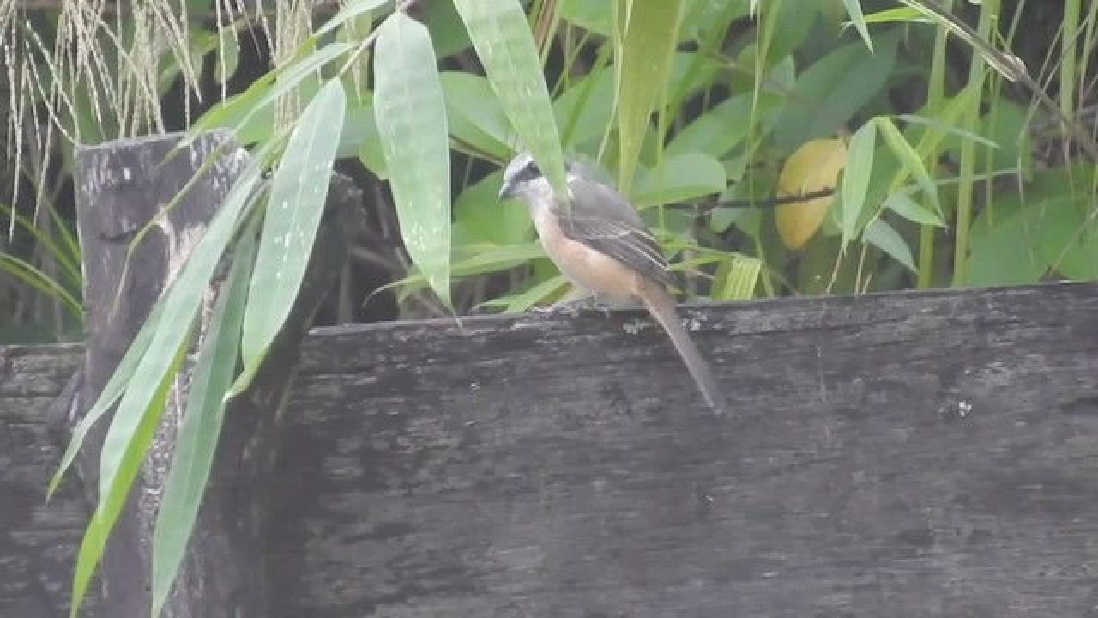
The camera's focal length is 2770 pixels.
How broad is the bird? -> It's about 0.06 metres across.
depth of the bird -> About 1.77 metres from the camera.
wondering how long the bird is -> 0.20 metres end to end.
